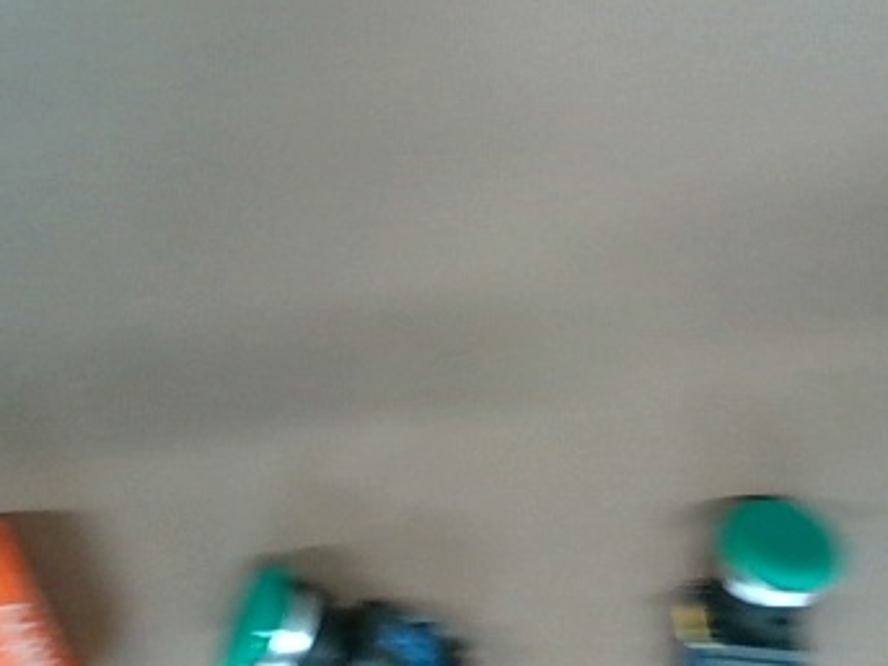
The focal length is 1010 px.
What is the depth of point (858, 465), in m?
0.322
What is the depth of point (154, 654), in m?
0.352
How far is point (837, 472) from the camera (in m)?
0.323
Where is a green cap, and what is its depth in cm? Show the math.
Position in the image: (780, 548)
Opposite edges: (718, 551), (837, 551)
Apparent span = 837 − 718 = 119 px
Real span ≈ 3.7 cm
Distance = focal length × real span / apparent span = 1010 × 3.7 / 119 = 31.4 cm
